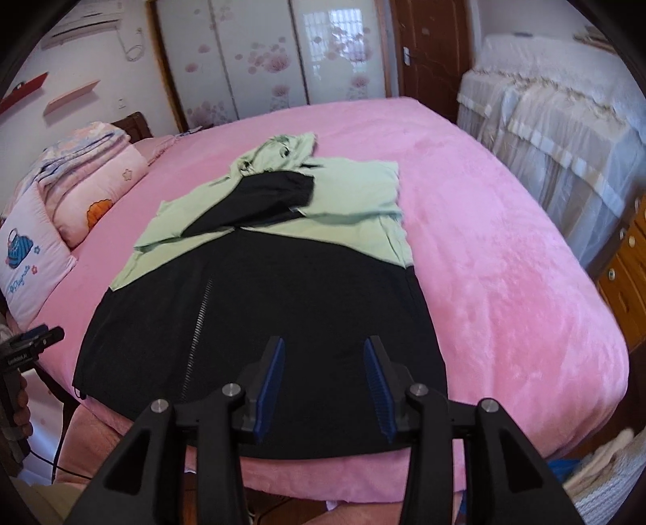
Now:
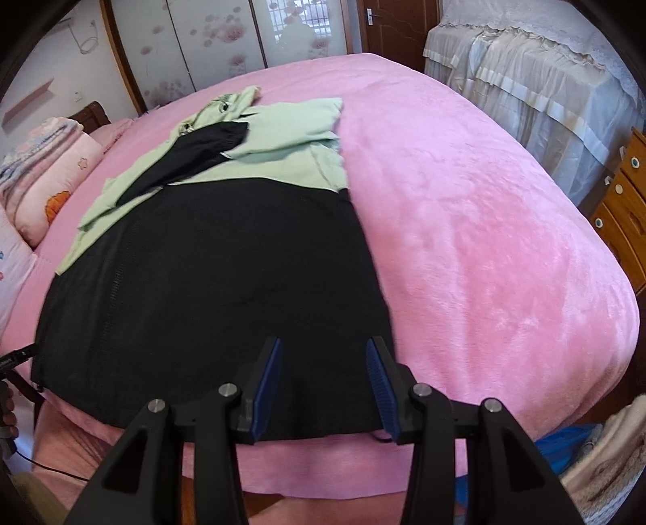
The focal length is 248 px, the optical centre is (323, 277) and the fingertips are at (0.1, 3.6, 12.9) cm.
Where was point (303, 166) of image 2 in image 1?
[375, 238]
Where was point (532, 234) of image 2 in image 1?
[546, 307]
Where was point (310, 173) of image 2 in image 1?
[382, 246]
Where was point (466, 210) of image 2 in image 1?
[500, 288]
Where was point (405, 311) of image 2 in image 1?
[454, 366]
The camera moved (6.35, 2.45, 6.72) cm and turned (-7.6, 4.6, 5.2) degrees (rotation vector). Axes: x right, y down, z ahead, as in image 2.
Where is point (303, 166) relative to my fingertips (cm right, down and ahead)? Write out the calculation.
In image 1: (375, 238)
Lens distortion: too large to triangulate
Estimated depth ≈ 27.4 cm
Right of the camera ≈ -2.4 cm
Down from the camera ≈ -13.3 cm
From the fingertips = (right, down, depth) - fingertips = (-2.4, -13.3, 27.4) - (0.1, 3.6, 12.9) = (-2.5, -16.9, 14.5) cm
Between the fingers? no
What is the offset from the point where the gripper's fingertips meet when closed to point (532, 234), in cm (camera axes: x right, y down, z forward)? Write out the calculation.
In image 1: (546, 307)
Lens distortion: too large to triangulate
Estimated depth ≈ 18.0 cm
Right of the camera ≈ 21.2 cm
Down from the camera ≈ -4.4 cm
From the fingertips = (right, down, depth) - fingertips = (21.2, -4.4, 18.0) - (0.1, 3.6, 12.9) = (21.1, -8.0, 5.1) cm
Between the fingers? no
